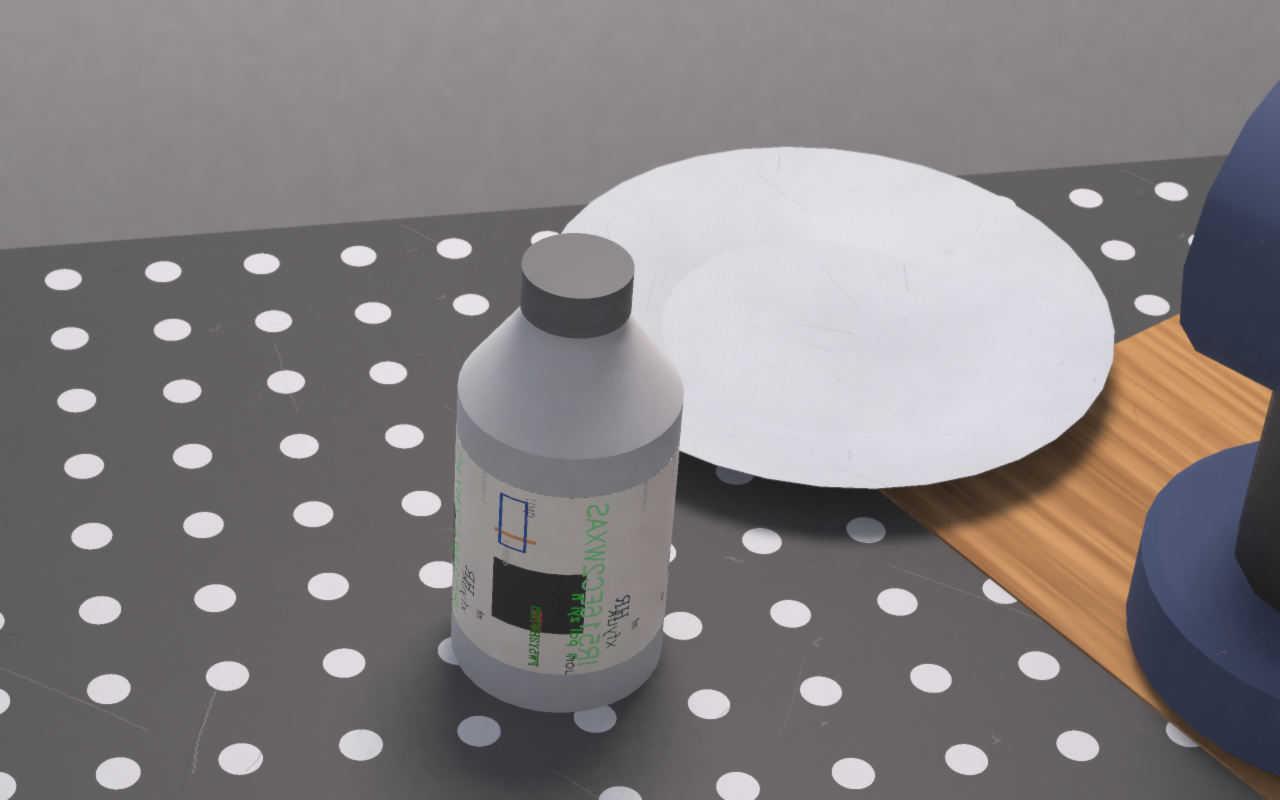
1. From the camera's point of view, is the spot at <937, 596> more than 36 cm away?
Yep
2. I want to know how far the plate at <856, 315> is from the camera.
Estimated at 94.7 cm.
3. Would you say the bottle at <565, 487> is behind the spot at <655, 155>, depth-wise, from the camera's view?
Nope
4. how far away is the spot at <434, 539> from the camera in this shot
It's about 85.0 cm away.
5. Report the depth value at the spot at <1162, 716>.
About 80.8 cm.
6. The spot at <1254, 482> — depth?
It's roughly 79.3 cm from the lens.
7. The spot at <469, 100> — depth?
I'd say 130.6 cm.
